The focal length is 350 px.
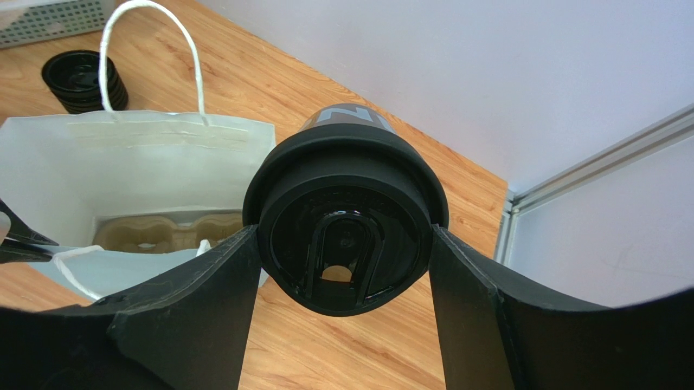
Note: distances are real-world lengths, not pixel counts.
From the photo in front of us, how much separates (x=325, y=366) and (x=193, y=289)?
492 millimetres

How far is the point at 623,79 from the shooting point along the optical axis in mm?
512

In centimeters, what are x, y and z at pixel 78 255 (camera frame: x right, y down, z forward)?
(-20.9, 5.0, 27.5)

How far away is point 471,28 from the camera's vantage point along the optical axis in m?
0.540

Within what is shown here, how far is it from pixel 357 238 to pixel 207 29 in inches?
27.86

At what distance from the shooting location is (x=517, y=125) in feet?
2.136

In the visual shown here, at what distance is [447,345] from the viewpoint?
11.4cm

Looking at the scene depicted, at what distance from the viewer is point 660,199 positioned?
1.647 feet

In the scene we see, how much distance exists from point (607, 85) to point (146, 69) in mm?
763

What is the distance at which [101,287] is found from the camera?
0.299m

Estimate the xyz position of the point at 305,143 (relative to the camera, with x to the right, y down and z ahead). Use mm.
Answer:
(-14, -19, 137)

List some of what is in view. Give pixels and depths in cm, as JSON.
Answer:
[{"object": "takeout coffee", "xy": [347, 215], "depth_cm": 13.6}]

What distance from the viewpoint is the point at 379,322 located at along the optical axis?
0.568 metres

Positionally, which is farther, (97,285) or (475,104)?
(475,104)

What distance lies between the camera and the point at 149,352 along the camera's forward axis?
0.065 meters

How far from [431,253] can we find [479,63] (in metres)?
0.543

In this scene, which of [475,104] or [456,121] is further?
[456,121]

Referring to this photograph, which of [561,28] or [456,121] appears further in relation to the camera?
[456,121]
